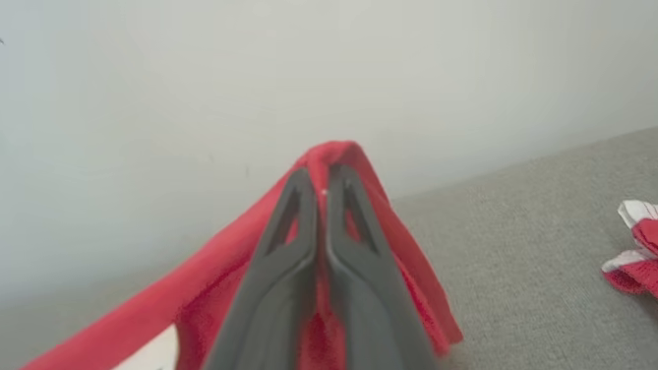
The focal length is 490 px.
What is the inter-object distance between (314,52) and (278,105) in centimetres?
7.8

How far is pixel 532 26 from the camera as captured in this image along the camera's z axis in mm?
521

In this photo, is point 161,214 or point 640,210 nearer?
point 640,210

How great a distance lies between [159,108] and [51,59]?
0.128 m

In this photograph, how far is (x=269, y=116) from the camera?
1.905 feet

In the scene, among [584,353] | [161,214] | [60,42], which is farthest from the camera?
[161,214]

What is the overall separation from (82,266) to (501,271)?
0.597m

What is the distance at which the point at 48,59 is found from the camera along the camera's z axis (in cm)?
54.2

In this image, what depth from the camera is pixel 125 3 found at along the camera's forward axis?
0.509 meters

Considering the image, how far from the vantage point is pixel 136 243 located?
68.0 cm

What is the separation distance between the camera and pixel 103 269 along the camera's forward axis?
0.702 metres

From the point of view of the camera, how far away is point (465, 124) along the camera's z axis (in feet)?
1.920

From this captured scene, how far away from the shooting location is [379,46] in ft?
1.756

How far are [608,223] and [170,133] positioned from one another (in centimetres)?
47.8

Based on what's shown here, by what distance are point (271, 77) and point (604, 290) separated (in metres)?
0.398

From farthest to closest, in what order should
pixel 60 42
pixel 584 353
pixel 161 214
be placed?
pixel 161 214, pixel 60 42, pixel 584 353

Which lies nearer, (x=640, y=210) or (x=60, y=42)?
(x=640, y=210)

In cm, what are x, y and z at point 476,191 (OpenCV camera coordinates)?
(14.0, 0.5, 44.8)

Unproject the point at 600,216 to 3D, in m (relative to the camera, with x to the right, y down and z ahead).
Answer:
(0.213, 0.025, 0.368)

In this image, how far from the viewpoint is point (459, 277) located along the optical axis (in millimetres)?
359

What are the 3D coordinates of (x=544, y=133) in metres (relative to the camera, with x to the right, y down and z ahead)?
(0.270, -0.065, 0.589)

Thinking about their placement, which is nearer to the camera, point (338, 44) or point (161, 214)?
point (338, 44)

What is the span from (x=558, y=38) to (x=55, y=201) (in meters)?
0.659
